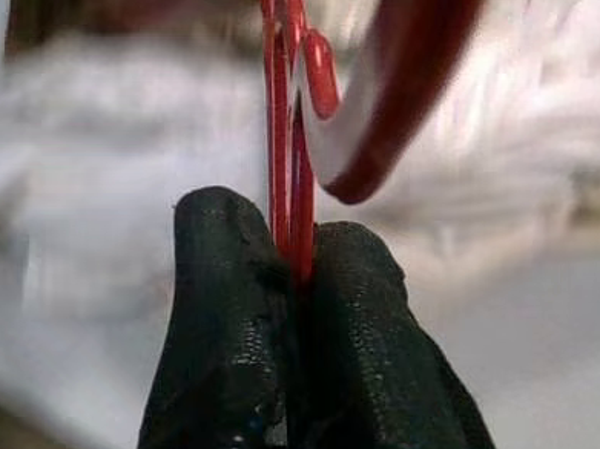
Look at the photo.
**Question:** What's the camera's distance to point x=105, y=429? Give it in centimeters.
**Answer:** roughly 20.7 centimetres

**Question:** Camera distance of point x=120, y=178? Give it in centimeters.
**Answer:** roughly 22.5 centimetres

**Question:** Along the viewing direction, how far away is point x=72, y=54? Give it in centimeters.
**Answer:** roughly 23.0 centimetres

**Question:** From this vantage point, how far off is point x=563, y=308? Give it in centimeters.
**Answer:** roughly 24.6 centimetres

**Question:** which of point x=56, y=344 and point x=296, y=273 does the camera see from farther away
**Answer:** point x=56, y=344

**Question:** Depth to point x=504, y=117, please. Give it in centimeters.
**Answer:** roughly 22.1 centimetres

